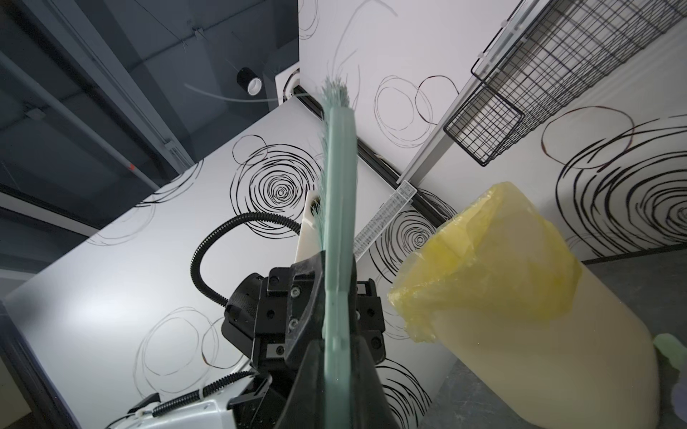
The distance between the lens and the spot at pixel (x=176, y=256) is seventy centimetres.
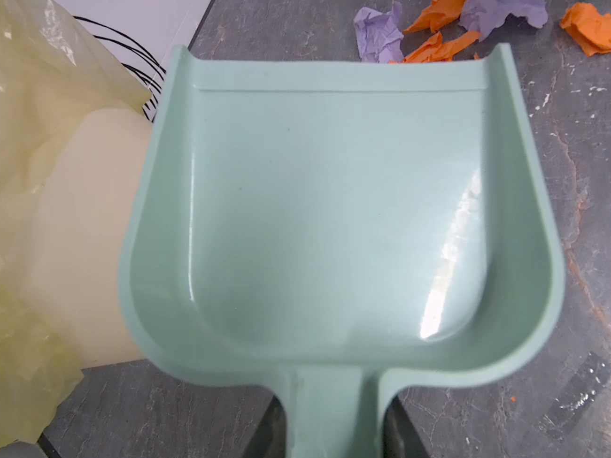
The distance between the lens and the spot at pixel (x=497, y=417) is twenty-five centimetres.
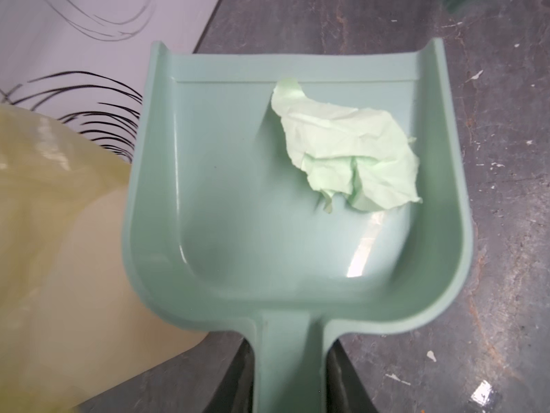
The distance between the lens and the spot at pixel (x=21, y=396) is fifteen centimetres.
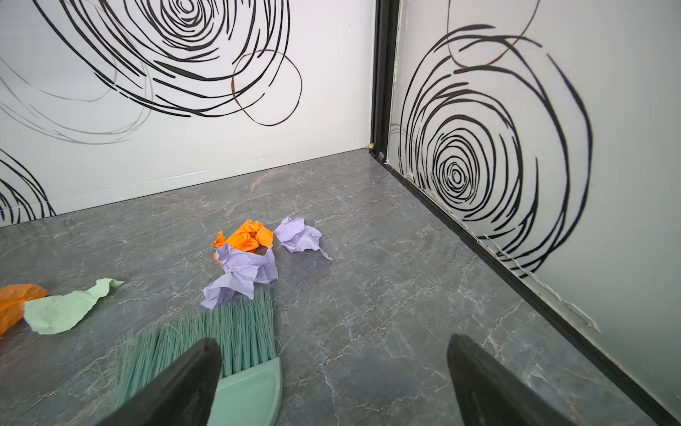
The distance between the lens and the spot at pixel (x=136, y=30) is thirty-four centimetres.
